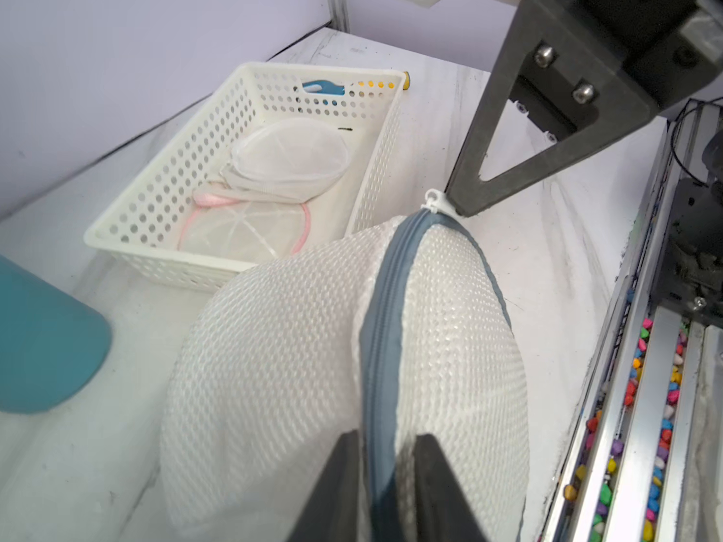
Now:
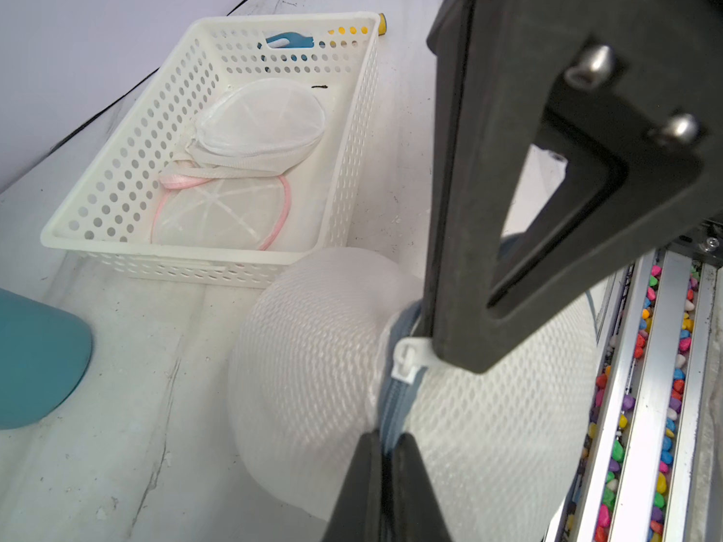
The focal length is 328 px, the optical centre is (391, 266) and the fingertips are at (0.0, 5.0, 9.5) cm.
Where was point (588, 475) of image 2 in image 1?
[576, 516]
